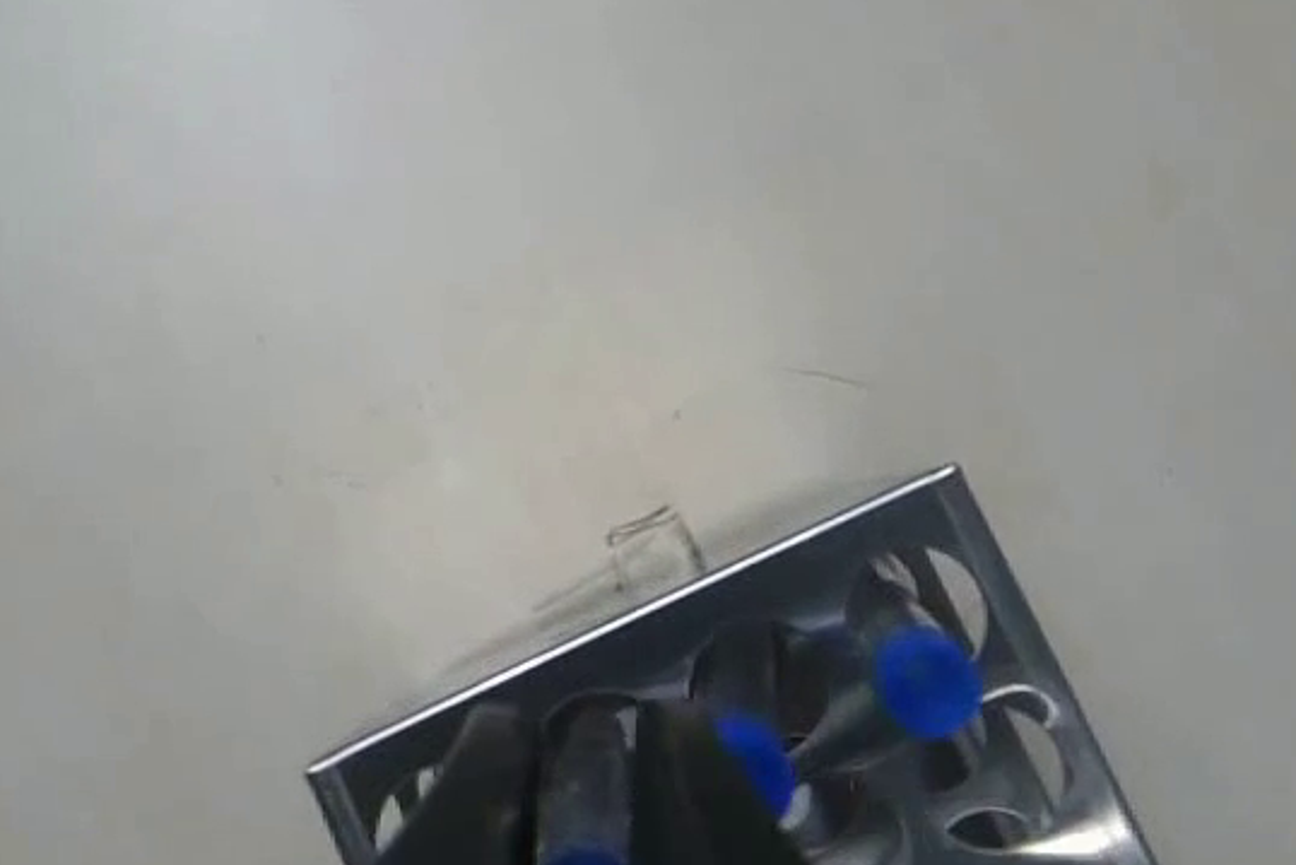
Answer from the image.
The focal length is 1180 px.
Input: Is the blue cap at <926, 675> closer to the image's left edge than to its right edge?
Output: no
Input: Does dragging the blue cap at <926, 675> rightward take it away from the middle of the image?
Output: yes
